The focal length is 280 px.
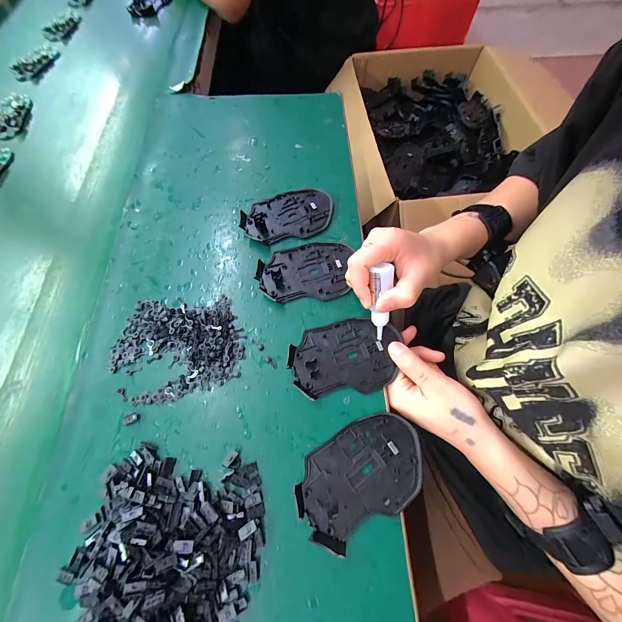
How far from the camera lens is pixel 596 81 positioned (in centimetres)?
21.3

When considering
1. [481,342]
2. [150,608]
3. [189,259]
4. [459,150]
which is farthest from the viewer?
[459,150]

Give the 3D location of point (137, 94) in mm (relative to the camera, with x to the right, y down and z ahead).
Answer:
(-282, -353, 449)

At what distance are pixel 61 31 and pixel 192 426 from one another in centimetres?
79.5

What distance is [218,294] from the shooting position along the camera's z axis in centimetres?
30.2

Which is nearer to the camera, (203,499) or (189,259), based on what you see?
(203,499)

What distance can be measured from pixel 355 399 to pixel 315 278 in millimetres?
136

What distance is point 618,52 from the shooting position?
198 mm

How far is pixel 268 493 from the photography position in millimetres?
232

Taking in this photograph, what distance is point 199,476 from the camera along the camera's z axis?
234 millimetres

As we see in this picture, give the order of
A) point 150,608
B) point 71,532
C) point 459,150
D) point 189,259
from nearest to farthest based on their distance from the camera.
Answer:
point 150,608 < point 71,532 < point 189,259 < point 459,150

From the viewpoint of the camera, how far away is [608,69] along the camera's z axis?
8.08 inches

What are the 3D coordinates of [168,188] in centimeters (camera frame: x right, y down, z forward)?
(-18.8, -16.1, 36.3)

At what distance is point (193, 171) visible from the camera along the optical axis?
37.1 centimetres

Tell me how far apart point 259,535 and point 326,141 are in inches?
18.73

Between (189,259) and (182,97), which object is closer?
(189,259)

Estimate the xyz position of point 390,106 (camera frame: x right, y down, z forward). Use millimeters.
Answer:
(220, -564, 758)

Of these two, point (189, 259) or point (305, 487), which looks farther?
point (189, 259)

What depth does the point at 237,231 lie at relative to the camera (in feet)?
1.103

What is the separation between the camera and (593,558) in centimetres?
21.4

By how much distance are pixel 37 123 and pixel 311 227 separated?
1.610 feet

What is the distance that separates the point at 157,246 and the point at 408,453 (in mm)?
346

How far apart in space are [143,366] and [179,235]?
0.160 metres
